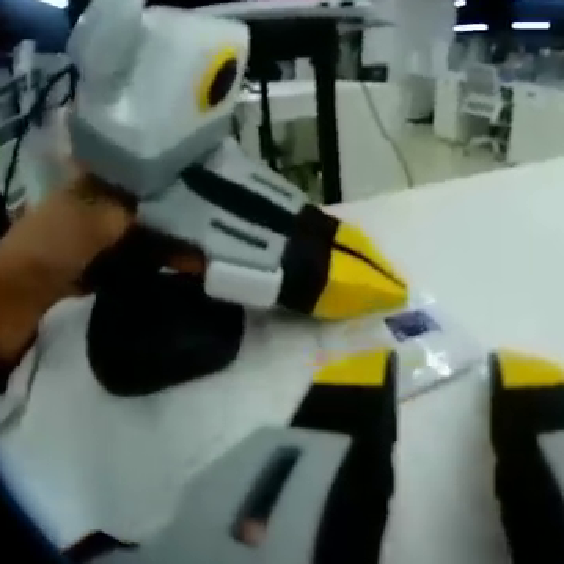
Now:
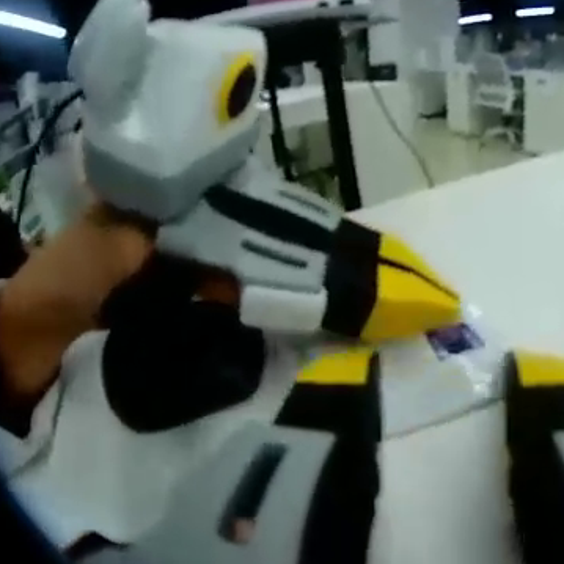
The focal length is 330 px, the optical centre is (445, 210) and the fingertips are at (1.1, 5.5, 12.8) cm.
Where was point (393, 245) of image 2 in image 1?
[350, 233]
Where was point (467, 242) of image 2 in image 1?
[443, 239]
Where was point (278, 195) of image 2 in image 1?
[250, 178]
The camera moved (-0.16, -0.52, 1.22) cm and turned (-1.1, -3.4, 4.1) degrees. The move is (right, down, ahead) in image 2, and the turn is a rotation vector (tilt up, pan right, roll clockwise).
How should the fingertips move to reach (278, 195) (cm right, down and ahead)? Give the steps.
Match in image 1: (250, 178)
Lens distortion: too large to triangulate
Depth by eye ≈ 14.4 cm
Right of the camera ≈ -8.0 cm
Down from the camera ≈ -0.7 cm
From the fingertips = (right, down, depth) − fingertips = (-8.0, -0.7, 14.4) − (1.1, 5.5, 12.8) = (-9.1, -6.2, 1.6) cm
Between the fingers? no
